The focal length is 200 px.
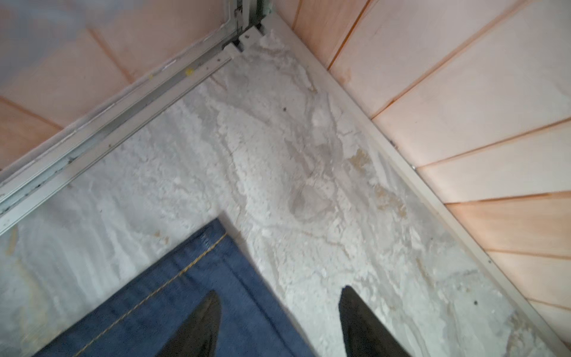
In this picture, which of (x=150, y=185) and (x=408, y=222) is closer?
(x=150, y=185)

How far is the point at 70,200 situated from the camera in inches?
5.43

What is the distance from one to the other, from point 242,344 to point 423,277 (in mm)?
163

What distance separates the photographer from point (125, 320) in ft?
0.437

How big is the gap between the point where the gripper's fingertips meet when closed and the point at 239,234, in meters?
0.070

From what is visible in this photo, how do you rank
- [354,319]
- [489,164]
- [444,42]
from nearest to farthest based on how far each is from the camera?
[354,319] → [444,42] → [489,164]

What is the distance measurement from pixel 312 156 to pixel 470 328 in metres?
0.205

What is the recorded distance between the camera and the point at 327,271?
16.4 centimetres

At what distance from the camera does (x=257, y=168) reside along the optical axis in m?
0.165

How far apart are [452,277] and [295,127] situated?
0.194 metres

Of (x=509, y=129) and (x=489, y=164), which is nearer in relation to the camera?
(x=509, y=129)

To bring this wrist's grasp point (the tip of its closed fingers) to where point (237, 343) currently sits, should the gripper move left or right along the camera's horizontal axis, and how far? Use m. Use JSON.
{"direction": "left", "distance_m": 0.029}

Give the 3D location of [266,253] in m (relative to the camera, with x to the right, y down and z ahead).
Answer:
(-0.010, 0.051, 0.157)

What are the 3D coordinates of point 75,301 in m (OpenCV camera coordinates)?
(-0.134, 0.072, 0.131)

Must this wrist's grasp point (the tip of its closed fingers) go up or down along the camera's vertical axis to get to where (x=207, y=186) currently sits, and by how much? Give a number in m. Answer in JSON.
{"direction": "up", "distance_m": 0.049}

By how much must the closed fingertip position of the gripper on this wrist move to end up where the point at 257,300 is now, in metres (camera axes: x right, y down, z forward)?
(-0.016, 0.030, 0.056)

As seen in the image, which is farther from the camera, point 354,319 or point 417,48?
point 417,48

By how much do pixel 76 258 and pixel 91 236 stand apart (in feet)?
0.050

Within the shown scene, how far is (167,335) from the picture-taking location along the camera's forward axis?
13.7cm

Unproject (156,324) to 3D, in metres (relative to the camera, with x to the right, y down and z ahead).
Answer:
(-0.084, 0.089, 0.136)

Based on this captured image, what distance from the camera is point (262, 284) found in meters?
0.152

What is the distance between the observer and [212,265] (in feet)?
0.477

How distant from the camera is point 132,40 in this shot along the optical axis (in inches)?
6.64

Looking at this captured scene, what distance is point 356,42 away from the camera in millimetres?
172

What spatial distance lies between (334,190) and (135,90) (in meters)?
0.213

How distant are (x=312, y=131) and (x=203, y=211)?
11.1 cm

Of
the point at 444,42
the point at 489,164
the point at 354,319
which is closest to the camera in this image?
the point at 354,319
